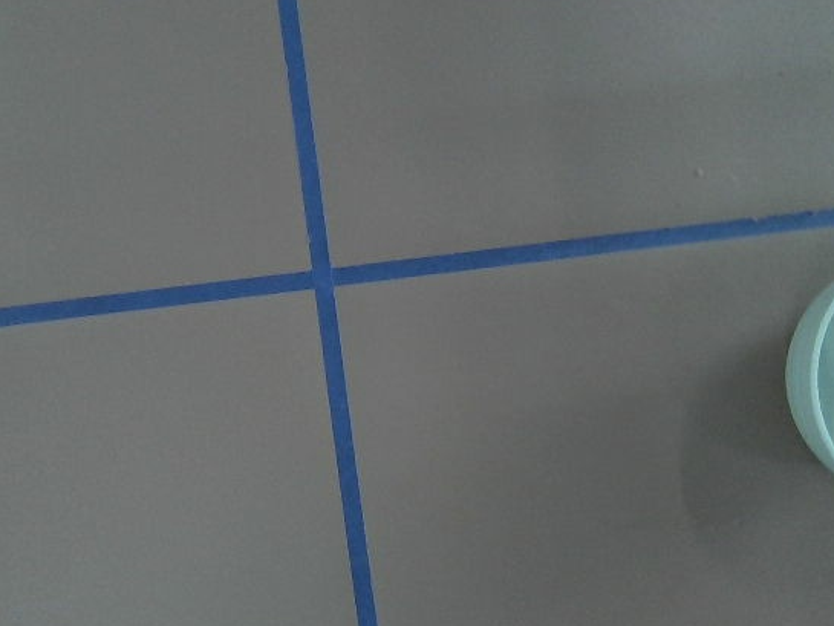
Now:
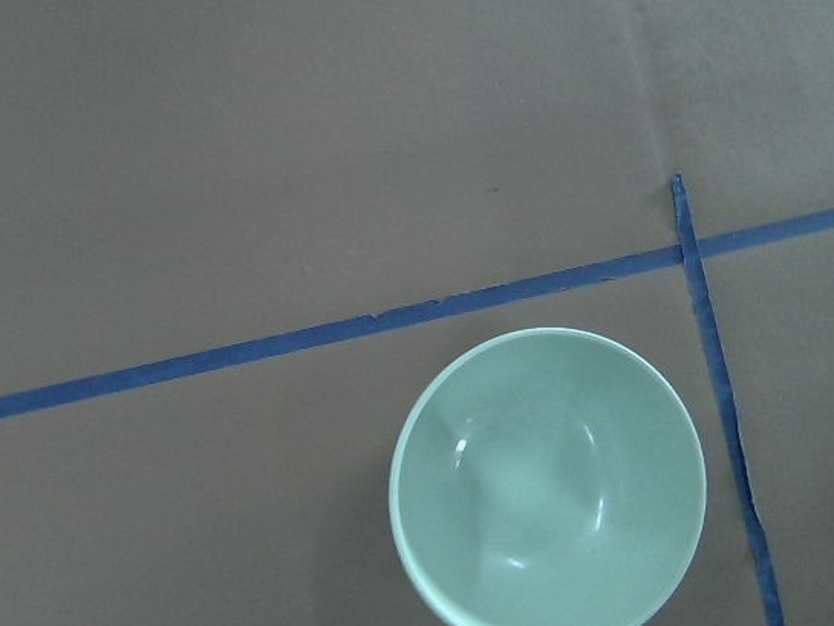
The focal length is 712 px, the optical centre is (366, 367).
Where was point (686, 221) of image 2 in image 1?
out of view
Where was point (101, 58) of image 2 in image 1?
[587, 50]
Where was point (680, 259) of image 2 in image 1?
out of view
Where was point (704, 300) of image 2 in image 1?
out of view
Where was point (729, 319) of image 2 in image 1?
out of view
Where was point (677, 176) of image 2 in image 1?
out of view
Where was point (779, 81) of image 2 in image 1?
out of view
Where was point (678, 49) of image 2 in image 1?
out of view
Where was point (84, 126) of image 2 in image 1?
[579, 98]
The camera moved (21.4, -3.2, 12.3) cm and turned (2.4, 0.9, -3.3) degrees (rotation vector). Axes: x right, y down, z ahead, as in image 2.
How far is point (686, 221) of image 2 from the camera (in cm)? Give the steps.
In image 1: out of view, so can't triangulate
Depth: about 27.4 cm
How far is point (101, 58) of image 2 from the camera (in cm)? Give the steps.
In image 1: (587, 50)
Lens distortion: small
Corrected for the turn = (587, 50) rotated by (-2.4, -0.9, 3.3) degrees = (588, 99)
Parallax in x = 588 - 101 = 487 px
Pixels from centre = 588 - 366 = 222 px
Depth = (focal length * move right - pixels from centre * move ahead) / parallax = (712 * 21.4 - 222 * 12.3) / 487 = (15236.8 - 2730.6) / 487 = 12506.2 / 487 = 25.7 cm
